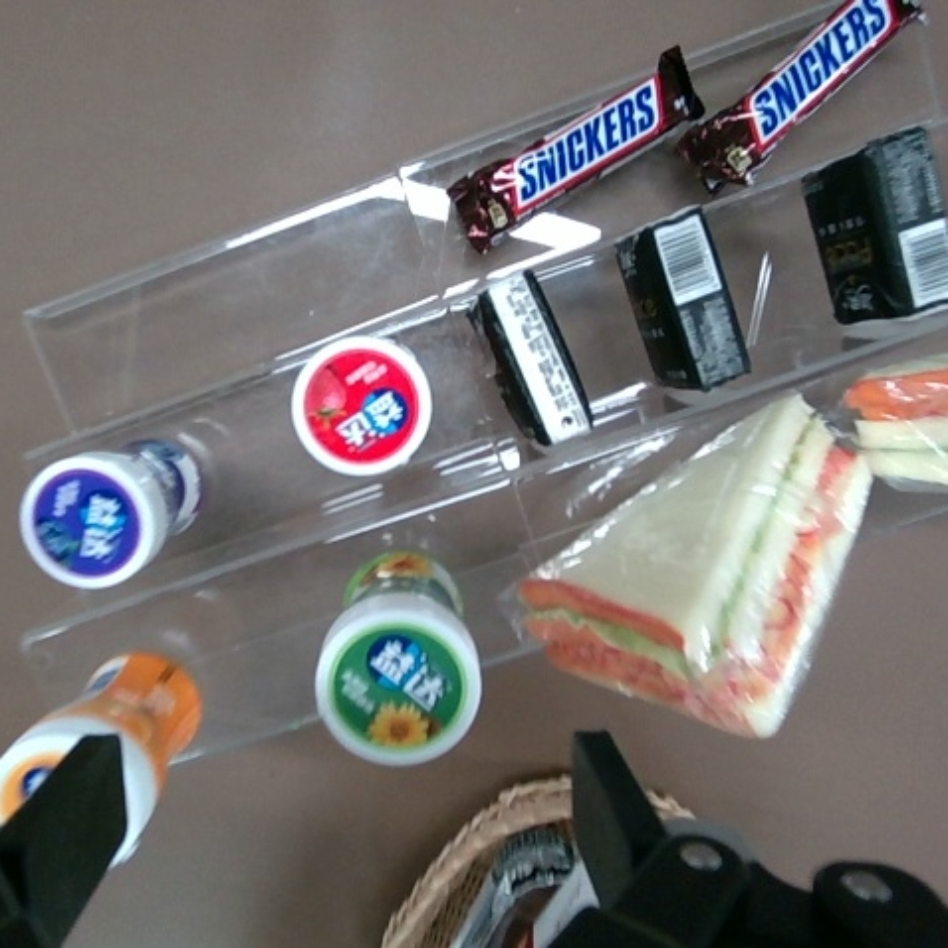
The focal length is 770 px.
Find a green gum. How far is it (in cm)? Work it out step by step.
Location: (399, 669)
Opposite edges: (332, 627), (481, 701)
Size in the image = √((481 - 332)² + (701 - 627)²) = 166 px
Real size ≈ 5.5 cm
Depth = focal length · real size / size in the image = 770 · 5.5 / 166 = 25.5 cm
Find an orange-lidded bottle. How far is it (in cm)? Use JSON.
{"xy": [149, 703], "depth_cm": 30.3}
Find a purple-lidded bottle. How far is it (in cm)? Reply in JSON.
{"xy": [98, 518], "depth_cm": 30.8}
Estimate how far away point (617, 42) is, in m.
0.44
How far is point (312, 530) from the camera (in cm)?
47.6
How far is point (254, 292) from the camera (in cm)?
46.1
